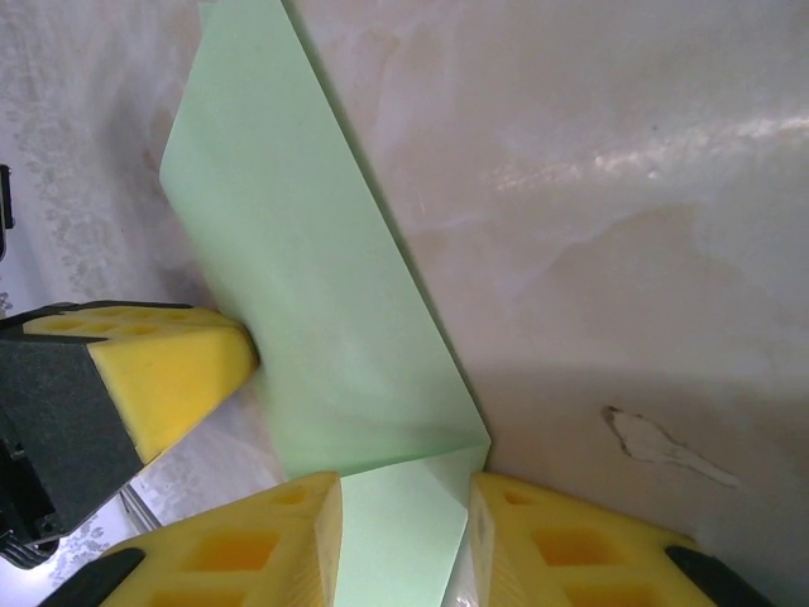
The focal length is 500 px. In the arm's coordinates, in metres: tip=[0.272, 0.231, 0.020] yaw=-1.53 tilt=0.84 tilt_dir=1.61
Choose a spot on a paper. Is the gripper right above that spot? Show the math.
Paper: at (329, 329)
Going straight down, the gripper lands at: (447, 469)
Offset right in the image ≈ -0.037 m
Offset up in the image ≈ 0.018 m
Image right, in the arm's axes = (cos(yaw), sin(yaw)) = (cos(-1.53), sin(-1.53)) = (0.041, -0.999)
Image up, in the arm's axes = (-sin(yaw), cos(yaw)) = (0.999, 0.041)
Move = offset right × image right + offset up × image up = -0.037 × (0.041, -0.999) + 0.018 × (0.999, 0.041) = (0.016, 0.038) m
Goal = tip + move = (0.272, 0.231) + (0.016, 0.038) = (0.288, 0.269) m
Distance to move = √(0.016² + 0.038²) = 0.041 m
Lined up (within 0.02 m)? 0.041 ≥ 0.02, so no
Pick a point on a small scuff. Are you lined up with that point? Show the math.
Small scuff: at (657, 443)
Going straight down, the gripper lands at: (447, 469)
Offset right in the image ≈ 0.036 m
Offset up in the image ≈ 0.029 m
Image right, in the arm's axes = (cos(yaw), sin(yaw)) = (cos(-1.53), sin(-1.53)) = (0.041, -0.999)
Image up, in the arm's axes = (-sin(yaw), cos(yaw)) = (0.999, 0.041)
Move = offset right × image right + offset up × image up = 0.036 × (0.041, -0.999) + 0.029 × (0.999, 0.041) = (0.030, -0.035) m
Goal = tip + move = (0.272, 0.231) + (0.030, -0.035) = (0.302, 0.196) m
Distance to move = √(0.030² + (-0.035)²) = 0.046 m
Lined up (within 0.02 m)? 0.046 ≥ 0.02, so no
